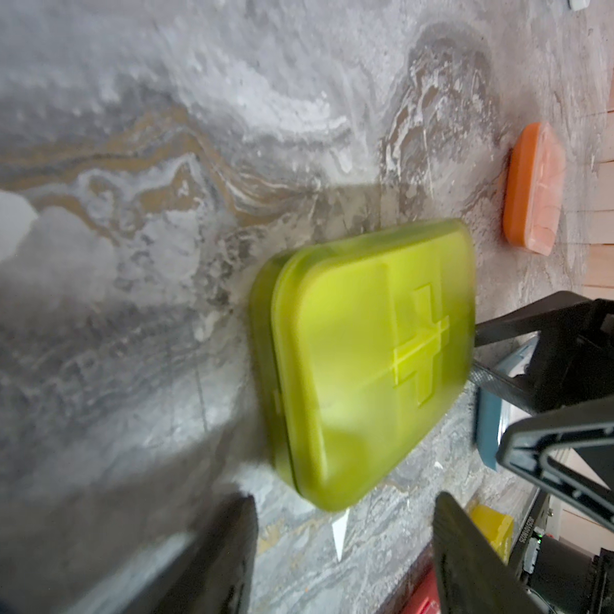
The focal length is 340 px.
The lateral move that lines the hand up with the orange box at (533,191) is 11.2 cm to the right.
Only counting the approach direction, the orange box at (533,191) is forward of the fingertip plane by 14.9 cm.
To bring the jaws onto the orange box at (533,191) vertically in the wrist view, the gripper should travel 5.7 cm up.
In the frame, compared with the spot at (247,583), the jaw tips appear higher.
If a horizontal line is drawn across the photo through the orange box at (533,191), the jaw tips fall below it.
